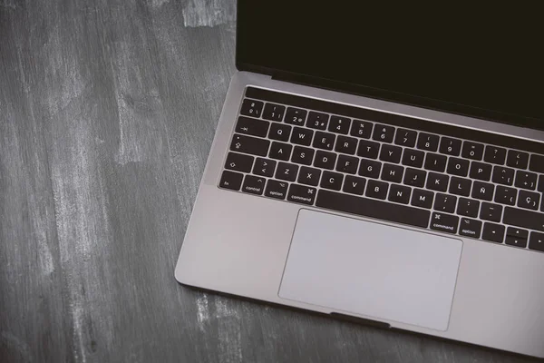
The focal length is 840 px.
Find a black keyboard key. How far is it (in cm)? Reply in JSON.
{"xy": [373, 209], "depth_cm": 68.3}
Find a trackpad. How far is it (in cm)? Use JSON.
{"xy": [372, 269], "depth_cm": 67.2}
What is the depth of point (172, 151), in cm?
72.1
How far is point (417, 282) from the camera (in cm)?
67.1
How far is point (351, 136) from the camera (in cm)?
70.0
